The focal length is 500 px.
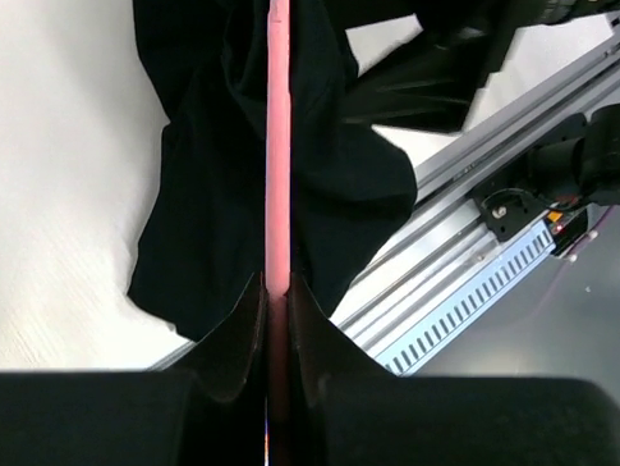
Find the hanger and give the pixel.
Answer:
[279,168]

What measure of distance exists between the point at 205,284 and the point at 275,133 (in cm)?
26.3

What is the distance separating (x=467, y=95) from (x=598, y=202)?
31.7 centimetres

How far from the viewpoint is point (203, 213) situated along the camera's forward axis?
0.383m

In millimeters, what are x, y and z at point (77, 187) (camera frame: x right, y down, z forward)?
(-186, -36, 389)

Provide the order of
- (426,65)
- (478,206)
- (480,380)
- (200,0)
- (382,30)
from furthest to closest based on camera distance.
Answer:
(478,206) → (382,30) → (200,0) → (426,65) → (480,380)

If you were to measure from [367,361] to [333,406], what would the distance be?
1.91 inches

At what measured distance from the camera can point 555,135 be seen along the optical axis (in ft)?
1.936

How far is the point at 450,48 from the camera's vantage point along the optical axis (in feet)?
0.783

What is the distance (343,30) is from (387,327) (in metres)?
0.300

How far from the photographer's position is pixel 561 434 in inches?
1.28

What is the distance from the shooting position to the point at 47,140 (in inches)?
14.99

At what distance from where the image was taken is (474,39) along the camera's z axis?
231mm

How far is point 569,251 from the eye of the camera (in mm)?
600

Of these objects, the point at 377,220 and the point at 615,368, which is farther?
the point at 615,368

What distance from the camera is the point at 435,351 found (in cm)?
51.8

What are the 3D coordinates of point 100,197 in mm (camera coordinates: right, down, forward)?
(-170, -28, 395)

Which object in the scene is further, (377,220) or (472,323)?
(472,323)
